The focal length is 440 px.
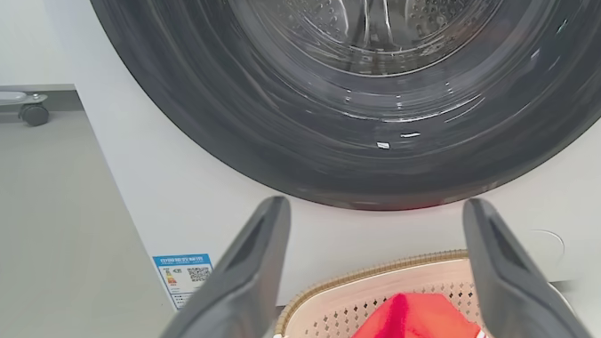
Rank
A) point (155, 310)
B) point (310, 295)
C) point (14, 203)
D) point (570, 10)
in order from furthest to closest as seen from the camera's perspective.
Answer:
point (14, 203), point (155, 310), point (310, 295), point (570, 10)

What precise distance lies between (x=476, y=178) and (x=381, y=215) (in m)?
0.12

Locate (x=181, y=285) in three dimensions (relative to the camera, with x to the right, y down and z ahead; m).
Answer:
(-0.141, 0.144, 0.568)

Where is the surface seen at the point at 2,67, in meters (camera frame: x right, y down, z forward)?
(-0.685, -0.237, 1.142)

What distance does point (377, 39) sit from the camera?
0.41m

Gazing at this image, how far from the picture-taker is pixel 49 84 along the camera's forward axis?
3.810 ft

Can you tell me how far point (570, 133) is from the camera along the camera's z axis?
36.5cm

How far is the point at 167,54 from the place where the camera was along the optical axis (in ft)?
1.23

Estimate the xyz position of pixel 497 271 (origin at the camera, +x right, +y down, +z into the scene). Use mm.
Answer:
(36, 19, 75)

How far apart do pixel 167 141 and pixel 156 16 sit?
12.9 centimetres

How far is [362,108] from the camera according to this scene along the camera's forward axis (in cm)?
42.4

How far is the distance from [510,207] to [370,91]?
217 mm

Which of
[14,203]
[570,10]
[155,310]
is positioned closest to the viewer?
[570,10]

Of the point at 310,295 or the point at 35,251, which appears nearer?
the point at 310,295

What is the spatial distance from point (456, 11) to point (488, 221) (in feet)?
1.18

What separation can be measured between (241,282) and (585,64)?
378mm

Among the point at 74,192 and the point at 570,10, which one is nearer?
the point at 570,10

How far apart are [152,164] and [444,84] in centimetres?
30.0

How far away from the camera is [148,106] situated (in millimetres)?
428

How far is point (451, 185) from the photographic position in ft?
1.36

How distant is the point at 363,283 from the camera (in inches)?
18.44

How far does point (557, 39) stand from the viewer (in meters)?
0.34

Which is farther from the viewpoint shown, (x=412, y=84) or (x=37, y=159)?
(x=37, y=159)
